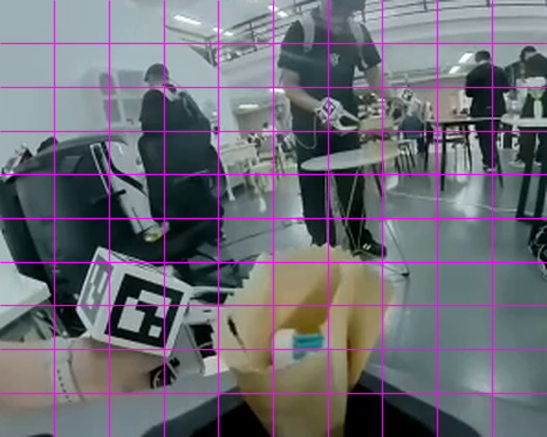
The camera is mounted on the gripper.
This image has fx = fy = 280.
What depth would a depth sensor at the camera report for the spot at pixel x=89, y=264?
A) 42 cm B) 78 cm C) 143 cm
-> C
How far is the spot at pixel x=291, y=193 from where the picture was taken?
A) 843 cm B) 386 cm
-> B
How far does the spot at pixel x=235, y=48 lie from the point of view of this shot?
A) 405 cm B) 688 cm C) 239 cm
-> B
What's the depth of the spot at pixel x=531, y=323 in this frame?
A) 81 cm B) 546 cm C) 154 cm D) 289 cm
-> A
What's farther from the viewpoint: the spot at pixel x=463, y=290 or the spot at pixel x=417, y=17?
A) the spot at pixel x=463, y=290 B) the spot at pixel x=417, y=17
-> B
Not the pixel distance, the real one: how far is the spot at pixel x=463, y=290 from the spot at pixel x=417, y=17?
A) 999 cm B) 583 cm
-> B
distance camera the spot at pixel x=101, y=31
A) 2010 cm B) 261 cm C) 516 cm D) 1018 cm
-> B
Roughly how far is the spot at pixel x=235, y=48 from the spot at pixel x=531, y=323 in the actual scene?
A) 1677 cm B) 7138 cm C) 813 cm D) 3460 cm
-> C
